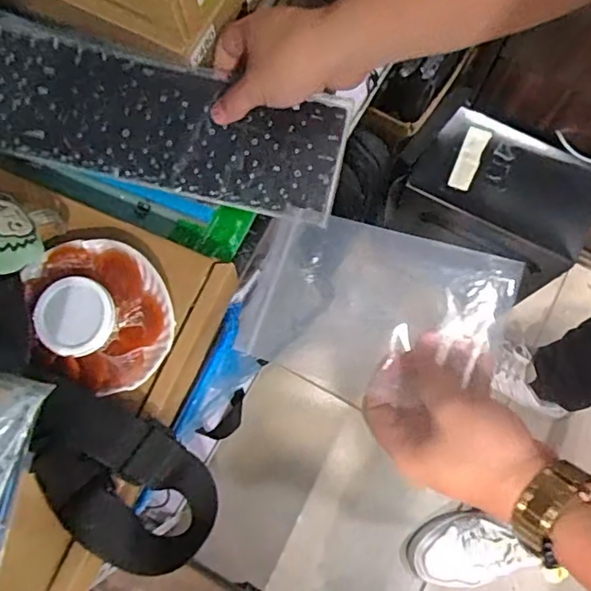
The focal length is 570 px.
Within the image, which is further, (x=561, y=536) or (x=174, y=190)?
(x=174, y=190)

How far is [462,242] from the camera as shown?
0.869 m

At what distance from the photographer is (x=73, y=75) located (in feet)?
1.617

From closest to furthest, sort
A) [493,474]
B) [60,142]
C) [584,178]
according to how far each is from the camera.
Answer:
[493,474] → [60,142] → [584,178]

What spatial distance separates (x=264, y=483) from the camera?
110.5 centimetres

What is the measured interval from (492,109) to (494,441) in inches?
26.98

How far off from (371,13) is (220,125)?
6.97 inches

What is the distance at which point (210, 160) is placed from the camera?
48.8cm

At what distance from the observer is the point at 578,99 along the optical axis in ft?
2.641

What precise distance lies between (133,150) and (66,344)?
0.587 ft

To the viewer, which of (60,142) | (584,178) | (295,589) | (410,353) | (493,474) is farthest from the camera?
(295,589)

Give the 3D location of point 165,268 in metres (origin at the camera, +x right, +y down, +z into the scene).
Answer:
(-0.104, -0.022, 0.451)

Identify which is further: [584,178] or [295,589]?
[295,589]

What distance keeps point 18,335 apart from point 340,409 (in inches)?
30.85

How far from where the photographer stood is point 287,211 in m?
0.485

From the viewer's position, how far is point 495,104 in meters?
0.873

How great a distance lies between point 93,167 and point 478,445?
14.80 inches

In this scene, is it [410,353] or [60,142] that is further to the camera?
[60,142]

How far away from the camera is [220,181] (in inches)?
19.16

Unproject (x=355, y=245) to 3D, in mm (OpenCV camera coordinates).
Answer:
(95, -80, 902)

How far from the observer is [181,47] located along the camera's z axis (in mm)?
481

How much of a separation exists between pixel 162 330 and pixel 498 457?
0.812 feet

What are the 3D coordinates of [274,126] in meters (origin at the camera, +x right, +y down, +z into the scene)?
(-0.018, -0.147, 0.493)
